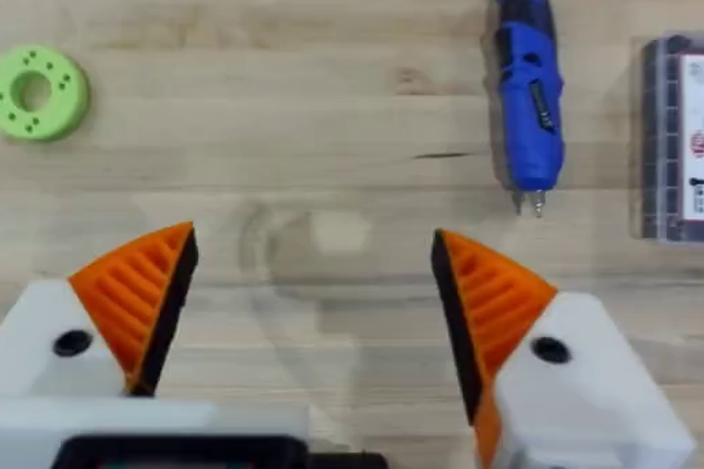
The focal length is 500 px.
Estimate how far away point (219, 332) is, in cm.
46.9
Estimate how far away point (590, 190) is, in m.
0.475
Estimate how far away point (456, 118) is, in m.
0.478
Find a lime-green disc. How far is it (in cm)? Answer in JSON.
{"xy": [42, 124], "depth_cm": 45.5}
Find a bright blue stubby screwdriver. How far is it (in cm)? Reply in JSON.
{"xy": [532, 83], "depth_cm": 44.0}
